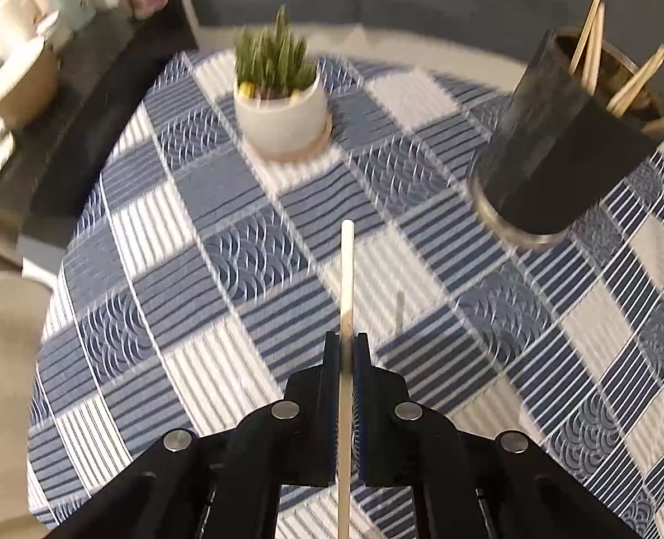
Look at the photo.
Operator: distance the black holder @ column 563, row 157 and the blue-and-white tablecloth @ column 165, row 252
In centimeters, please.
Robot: ~31.5 centimeters
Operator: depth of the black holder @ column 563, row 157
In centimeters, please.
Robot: ~17.7 centimeters
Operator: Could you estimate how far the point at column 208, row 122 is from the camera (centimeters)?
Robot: ~32.1 centimeters
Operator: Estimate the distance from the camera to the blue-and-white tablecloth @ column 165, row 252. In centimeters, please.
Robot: ~27.6 centimeters
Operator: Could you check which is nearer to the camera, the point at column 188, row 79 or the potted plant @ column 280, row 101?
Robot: the potted plant @ column 280, row 101
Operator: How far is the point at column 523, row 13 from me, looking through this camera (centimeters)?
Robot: ~27.4 centimeters
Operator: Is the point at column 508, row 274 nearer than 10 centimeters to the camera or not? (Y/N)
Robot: N
